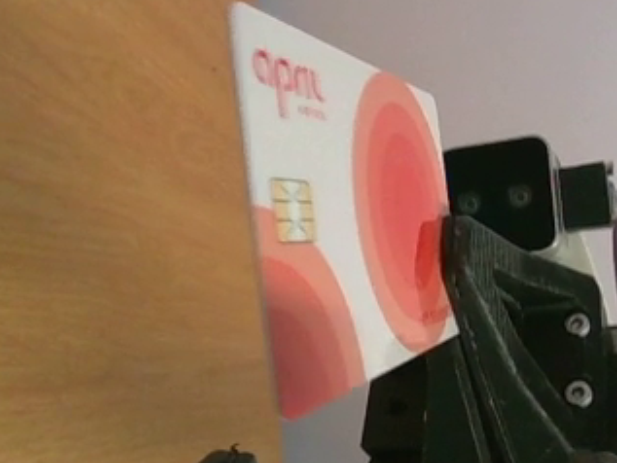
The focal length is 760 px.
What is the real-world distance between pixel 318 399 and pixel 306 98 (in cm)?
4.3

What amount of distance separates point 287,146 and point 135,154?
471 millimetres

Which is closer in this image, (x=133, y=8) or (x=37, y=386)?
(x=37, y=386)

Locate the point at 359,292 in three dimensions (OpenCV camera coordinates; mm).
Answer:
(8, 10, 120)

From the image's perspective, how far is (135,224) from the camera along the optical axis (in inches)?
21.51

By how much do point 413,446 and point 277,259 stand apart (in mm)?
144

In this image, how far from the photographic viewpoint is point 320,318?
10.8cm

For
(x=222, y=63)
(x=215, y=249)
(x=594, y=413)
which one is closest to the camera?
(x=594, y=413)

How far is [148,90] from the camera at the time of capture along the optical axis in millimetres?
593

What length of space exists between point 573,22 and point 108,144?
54.0 centimetres

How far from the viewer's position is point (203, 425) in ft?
1.995

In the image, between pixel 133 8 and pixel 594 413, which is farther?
pixel 133 8

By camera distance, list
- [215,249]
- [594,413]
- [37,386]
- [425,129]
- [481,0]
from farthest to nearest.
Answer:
[481,0] > [215,249] > [37,386] > [594,413] > [425,129]

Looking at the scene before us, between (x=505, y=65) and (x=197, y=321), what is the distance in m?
0.448

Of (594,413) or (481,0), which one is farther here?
(481,0)

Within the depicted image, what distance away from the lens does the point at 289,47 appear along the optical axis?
10.8 cm

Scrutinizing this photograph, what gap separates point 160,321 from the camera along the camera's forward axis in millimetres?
563

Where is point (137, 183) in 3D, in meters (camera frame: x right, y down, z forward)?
(-0.119, -0.034, 0.557)

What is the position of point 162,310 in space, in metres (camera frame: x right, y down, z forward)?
(-0.103, 0.057, 0.568)

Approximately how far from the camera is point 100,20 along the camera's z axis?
1.758 ft

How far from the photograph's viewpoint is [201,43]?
704 mm

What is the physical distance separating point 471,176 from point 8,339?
26.3 cm

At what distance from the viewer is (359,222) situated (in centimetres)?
12.4
